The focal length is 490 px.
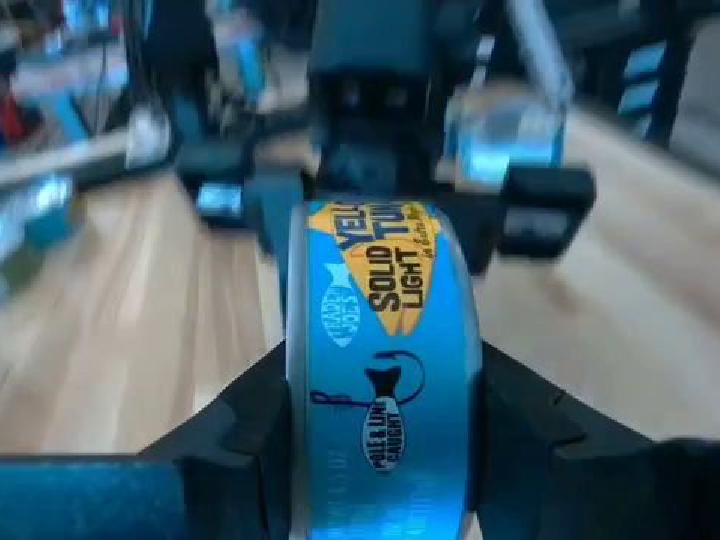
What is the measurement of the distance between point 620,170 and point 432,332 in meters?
0.358

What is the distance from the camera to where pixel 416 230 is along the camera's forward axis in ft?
0.322

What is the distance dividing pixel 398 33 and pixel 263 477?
6.29 inches

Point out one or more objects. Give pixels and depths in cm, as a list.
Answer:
- blue-and-yellow labelled tuna tin (381, 300): 8.6 cm

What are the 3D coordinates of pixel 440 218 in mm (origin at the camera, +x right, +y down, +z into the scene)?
(17, -11, 103)

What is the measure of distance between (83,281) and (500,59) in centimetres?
49.3

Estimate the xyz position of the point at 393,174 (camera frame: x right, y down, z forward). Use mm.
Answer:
(14, -40, 205)

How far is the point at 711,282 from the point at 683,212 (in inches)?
2.83

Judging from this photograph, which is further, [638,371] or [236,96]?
[236,96]

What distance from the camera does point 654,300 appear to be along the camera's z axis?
0.880 feet

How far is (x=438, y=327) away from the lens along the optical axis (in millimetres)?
85

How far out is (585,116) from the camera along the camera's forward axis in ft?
1.523

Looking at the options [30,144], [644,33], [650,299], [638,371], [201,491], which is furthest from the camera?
[30,144]

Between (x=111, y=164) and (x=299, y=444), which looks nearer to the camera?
(x=299, y=444)

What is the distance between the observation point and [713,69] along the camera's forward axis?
2.435 m

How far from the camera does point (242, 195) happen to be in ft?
0.712

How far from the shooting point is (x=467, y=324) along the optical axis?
0.284ft

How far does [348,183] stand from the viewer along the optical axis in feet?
0.666
